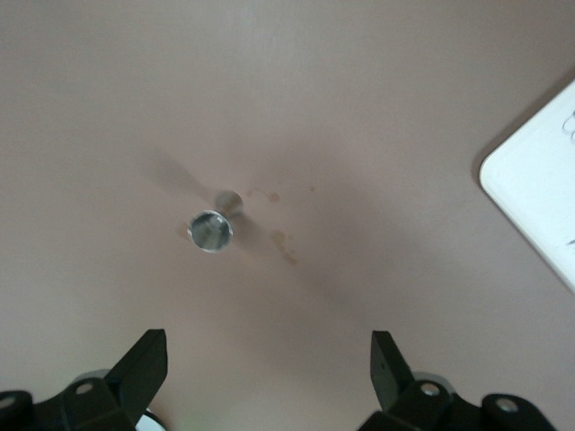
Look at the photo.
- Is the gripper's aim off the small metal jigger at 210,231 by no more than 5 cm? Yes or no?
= No.
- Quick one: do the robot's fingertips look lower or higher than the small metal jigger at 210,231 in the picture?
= Lower.
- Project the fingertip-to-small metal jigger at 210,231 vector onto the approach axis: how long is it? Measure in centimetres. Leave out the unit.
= 23.4
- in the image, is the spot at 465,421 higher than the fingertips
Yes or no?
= No.
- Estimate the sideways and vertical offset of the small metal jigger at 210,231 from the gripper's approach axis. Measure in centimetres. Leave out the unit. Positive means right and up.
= (-8.0, 2.8)
